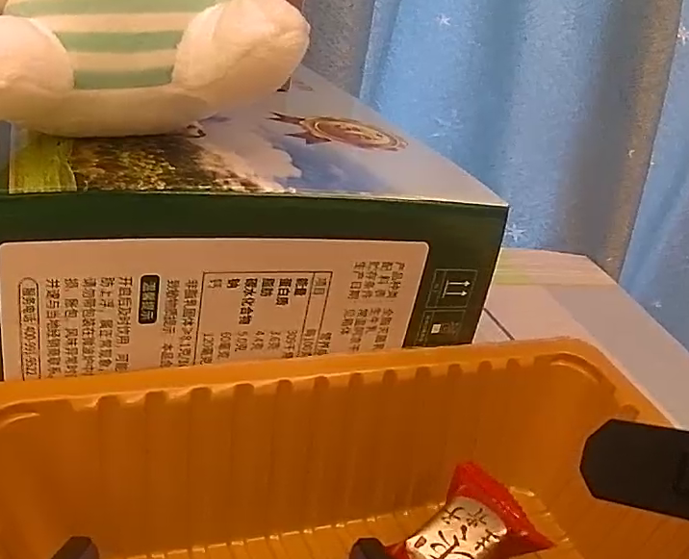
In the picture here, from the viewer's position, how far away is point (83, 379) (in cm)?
22.4

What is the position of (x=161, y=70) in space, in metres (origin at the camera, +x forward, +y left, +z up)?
(0.223, 0.058, 0.070)

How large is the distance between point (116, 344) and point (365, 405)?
3.74 inches

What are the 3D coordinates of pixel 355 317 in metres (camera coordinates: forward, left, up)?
(0.270, -0.004, -0.014)

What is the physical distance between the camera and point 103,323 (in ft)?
0.751

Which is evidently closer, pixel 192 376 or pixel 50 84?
pixel 50 84

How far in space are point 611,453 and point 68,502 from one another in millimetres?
175

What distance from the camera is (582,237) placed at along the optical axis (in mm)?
622

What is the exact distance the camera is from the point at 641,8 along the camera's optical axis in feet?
1.687

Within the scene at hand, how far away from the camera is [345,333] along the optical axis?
10.72 inches

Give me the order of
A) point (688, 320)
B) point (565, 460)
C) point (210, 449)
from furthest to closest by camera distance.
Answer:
point (688, 320)
point (565, 460)
point (210, 449)

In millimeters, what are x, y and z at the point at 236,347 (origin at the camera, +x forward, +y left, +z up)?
(255, 39, -24)

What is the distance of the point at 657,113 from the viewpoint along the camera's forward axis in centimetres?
54.1

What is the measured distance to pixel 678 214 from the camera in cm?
70.8

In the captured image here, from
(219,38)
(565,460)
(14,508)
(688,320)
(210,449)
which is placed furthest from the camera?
(688,320)

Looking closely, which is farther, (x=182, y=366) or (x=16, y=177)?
(x=182, y=366)

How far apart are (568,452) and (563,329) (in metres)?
0.186

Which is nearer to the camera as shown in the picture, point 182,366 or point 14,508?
point 14,508

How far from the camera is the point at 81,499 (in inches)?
8.89

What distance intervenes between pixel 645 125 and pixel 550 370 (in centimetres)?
33.0

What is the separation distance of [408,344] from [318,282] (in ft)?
0.173

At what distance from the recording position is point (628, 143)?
0.563 meters

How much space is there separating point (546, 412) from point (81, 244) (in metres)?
0.213
